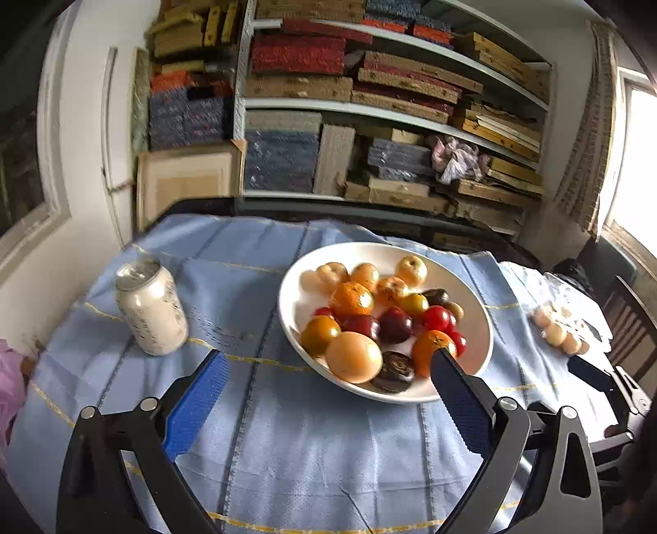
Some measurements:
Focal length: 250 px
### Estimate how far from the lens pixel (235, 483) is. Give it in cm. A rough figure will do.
14 cm

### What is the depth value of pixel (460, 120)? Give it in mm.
1041 mm

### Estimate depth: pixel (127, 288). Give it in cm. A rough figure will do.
17 cm

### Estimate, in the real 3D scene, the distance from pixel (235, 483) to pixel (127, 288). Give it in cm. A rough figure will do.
19 cm

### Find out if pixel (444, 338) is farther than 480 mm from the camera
nope

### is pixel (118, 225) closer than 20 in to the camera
nope

